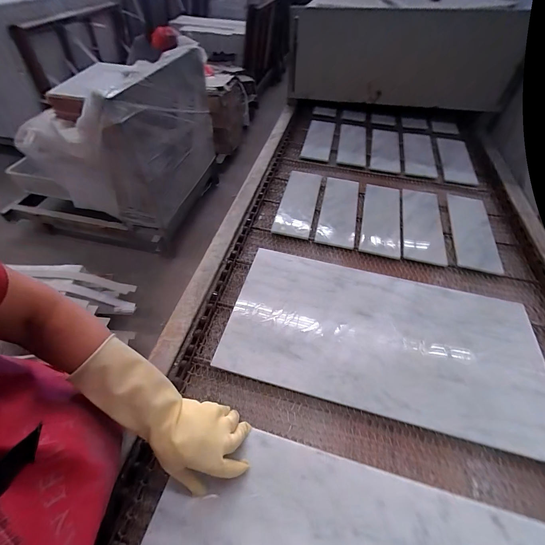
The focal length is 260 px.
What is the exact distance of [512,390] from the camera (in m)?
0.475

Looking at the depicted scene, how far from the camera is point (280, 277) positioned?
1.997 feet

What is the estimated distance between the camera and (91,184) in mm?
1311

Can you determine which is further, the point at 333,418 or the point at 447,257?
the point at 447,257

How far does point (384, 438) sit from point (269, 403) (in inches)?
7.92

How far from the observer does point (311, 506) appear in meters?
0.365

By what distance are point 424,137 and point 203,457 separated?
1.327 m

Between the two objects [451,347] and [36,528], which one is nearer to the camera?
[36,528]

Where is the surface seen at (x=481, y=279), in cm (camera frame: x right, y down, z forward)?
(52.4, 1.9, 65.6)

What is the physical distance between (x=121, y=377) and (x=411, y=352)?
0.494m

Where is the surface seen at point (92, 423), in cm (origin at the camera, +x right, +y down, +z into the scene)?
(-22.4, 18.7, 32.4)

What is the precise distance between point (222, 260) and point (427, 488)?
22.15 inches

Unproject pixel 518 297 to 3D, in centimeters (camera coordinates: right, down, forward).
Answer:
(59.0, 5.9, 62.6)

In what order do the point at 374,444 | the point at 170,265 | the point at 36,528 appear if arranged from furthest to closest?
the point at 170,265
the point at 374,444
the point at 36,528

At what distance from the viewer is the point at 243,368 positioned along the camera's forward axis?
47.9 cm

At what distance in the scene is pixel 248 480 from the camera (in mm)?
382

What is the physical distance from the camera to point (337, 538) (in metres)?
0.349

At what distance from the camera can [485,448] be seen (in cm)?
43.8

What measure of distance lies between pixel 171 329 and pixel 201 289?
10.6cm

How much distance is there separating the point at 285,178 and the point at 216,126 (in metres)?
1.444

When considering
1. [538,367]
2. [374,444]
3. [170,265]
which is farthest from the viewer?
[170,265]

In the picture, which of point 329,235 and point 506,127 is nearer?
point 329,235

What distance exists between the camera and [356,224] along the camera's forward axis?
2.439 ft
